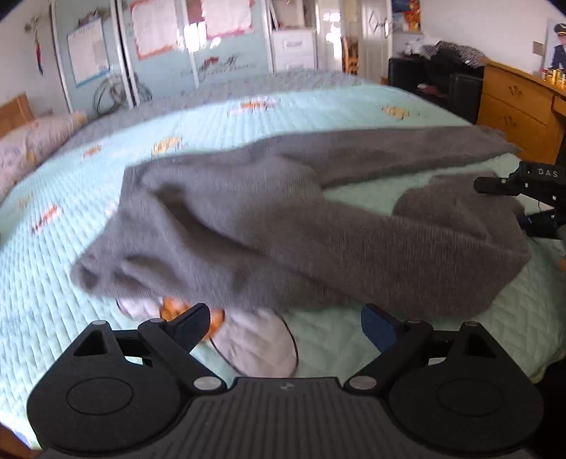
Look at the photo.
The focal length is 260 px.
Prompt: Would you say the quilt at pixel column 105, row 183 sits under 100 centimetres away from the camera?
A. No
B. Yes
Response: B

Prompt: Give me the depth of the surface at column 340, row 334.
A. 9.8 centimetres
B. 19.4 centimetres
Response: B

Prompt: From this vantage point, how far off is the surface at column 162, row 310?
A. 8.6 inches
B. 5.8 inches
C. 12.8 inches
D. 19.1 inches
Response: A

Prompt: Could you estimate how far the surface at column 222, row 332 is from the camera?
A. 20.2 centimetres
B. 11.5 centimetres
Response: A

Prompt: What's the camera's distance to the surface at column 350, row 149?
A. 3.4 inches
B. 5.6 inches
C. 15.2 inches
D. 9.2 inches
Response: C

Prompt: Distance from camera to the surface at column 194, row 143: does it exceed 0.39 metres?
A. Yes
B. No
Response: A

